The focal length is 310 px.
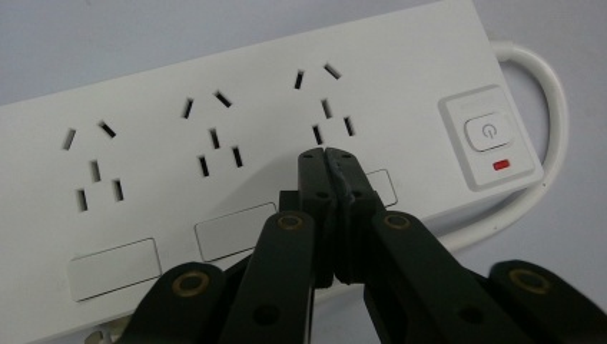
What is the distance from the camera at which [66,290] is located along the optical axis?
10.5cm

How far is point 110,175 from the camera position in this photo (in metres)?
0.11

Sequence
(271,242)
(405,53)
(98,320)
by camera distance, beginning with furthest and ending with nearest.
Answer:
1. (405,53)
2. (98,320)
3. (271,242)

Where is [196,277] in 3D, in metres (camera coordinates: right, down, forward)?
(-0.021, 0.021, 0.061)

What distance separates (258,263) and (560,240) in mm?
151

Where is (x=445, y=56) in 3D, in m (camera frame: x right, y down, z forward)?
(0.058, -0.047, 0.127)

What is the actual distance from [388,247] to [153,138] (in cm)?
9.3

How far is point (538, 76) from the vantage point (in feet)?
0.48

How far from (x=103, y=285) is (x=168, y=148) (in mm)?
52

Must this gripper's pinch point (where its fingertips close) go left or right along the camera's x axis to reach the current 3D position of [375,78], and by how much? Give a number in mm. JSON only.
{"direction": "right", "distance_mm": 19}

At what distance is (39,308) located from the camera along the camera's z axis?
0.10 m

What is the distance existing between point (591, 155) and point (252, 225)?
0.539ft

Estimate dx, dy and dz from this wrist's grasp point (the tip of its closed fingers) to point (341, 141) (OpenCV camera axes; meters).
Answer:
(0.005, -0.014, 0.007)

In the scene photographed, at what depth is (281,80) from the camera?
0.399 feet

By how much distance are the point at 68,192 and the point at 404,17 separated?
0.481 feet

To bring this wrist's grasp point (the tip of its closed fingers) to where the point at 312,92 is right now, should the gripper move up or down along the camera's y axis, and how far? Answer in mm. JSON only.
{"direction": "up", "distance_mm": 33}

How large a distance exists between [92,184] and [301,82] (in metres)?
0.09

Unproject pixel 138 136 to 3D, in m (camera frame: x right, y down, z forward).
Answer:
(-0.062, -0.013, 0.115)

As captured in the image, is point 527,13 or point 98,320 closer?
point 98,320

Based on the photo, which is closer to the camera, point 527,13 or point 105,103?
point 105,103

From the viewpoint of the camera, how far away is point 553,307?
54 mm

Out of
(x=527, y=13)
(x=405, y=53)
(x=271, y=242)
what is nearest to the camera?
(x=271, y=242)

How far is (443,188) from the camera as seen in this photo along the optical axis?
0.385 feet

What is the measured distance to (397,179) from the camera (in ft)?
0.38

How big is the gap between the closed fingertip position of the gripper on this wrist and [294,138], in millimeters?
21

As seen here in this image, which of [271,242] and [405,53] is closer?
[271,242]

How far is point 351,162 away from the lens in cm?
9.0
